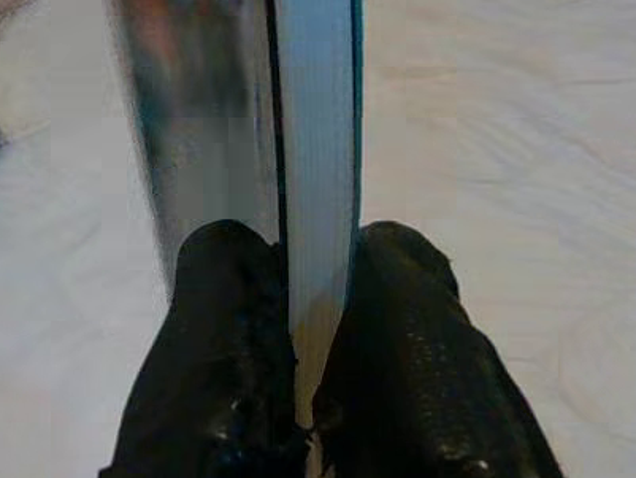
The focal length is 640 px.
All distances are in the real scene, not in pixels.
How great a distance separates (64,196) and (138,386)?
1.257 feet

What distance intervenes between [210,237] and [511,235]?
0.31m

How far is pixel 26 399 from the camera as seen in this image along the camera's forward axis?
0.993 feet

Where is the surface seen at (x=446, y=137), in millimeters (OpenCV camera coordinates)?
(87, -70, 448)

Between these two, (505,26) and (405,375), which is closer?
(405,375)

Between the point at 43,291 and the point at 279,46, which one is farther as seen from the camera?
the point at 43,291

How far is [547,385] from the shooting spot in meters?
0.30

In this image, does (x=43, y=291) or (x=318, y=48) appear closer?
(x=318, y=48)

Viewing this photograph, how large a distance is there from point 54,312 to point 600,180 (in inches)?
12.96

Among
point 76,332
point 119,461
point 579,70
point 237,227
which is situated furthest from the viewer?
point 579,70

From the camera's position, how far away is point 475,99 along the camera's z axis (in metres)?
0.48

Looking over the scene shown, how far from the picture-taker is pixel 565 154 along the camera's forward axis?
0.43 metres

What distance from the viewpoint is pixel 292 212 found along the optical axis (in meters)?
0.07

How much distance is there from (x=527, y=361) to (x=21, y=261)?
0.28m

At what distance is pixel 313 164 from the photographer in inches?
2.67

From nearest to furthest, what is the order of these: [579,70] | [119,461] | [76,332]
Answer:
[119,461], [76,332], [579,70]

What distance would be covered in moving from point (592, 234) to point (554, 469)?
33.4 centimetres

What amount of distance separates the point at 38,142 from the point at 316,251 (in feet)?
1.50

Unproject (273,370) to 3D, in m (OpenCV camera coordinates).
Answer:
(-0.005, 0.013, 0.067)

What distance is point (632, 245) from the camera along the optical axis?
0.36 metres

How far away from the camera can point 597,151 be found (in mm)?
428

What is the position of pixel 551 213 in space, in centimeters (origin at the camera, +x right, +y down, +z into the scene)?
(13.3, -1.5, 38.7)

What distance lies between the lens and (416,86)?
1.640 feet
